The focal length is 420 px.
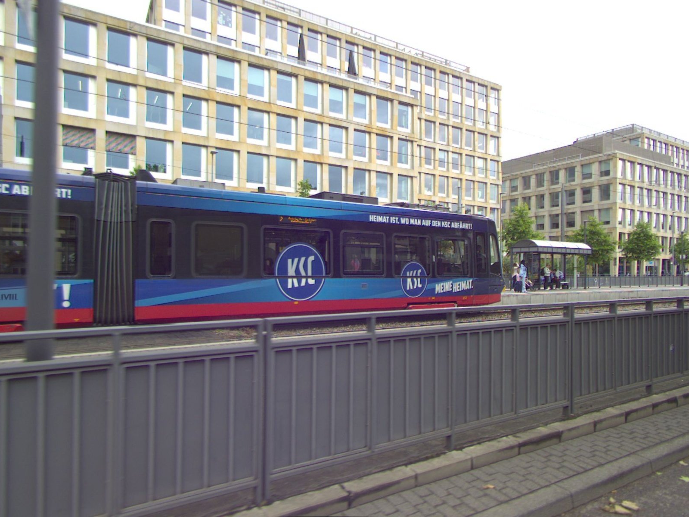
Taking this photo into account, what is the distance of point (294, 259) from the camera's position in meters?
11.0

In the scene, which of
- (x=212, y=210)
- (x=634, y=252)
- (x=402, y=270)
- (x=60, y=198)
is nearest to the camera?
(x=60, y=198)

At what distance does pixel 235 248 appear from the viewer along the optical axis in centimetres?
1202

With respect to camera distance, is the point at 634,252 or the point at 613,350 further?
the point at 634,252

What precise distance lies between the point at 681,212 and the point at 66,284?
99.6 meters

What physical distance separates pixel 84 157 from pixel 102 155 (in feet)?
3.74

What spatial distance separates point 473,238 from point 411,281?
121 inches

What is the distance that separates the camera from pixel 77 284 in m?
8.36

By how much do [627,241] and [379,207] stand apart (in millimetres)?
58907

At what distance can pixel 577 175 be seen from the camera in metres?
72.7

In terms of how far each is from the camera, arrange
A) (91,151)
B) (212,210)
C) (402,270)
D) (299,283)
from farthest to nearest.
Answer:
(91,151) → (402,270) → (299,283) → (212,210)

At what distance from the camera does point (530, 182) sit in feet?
262

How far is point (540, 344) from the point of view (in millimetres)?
3591

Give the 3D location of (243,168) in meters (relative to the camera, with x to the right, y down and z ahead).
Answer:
(-8.68, -7.39, 36.15)

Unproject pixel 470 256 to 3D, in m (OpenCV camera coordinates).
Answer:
(4.22, -0.06, 14.45)

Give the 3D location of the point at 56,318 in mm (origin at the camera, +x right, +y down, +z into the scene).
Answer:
(-5712, 1146, 8188)

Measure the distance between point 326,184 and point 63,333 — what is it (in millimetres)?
32971

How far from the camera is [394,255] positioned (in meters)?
12.7

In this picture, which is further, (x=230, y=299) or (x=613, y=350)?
(x=230, y=299)

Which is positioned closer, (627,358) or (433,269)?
(627,358)

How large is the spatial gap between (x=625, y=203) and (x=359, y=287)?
73.2m

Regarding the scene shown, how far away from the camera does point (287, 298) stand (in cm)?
1085

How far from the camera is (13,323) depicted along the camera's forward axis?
7.74 m
